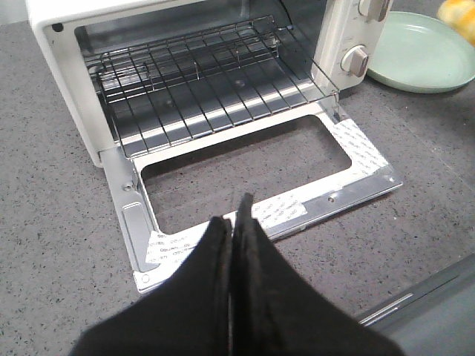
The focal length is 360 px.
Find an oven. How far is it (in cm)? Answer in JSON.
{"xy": [185, 92], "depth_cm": 47.4}
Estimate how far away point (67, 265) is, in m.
0.36
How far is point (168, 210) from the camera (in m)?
0.40
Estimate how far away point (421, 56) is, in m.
0.58
